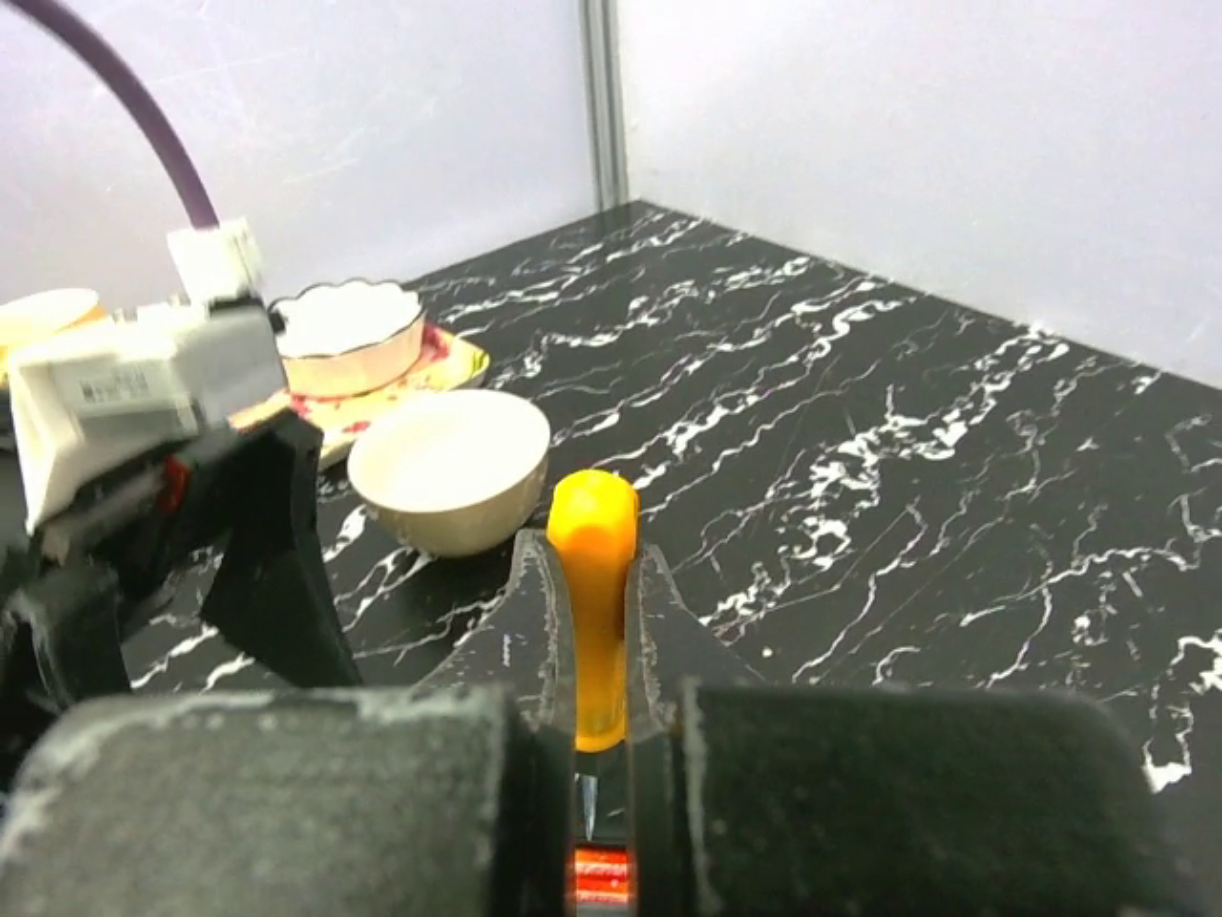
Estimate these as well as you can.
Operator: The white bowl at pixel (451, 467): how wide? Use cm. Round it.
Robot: I'd say 11 centimeters.
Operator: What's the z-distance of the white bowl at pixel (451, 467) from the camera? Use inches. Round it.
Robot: Roughly 18 inches.
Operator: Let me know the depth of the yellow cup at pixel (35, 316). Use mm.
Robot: I'd say 514 millimeters.
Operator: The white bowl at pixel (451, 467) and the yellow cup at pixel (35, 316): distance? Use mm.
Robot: Roughly 323 millimeters.
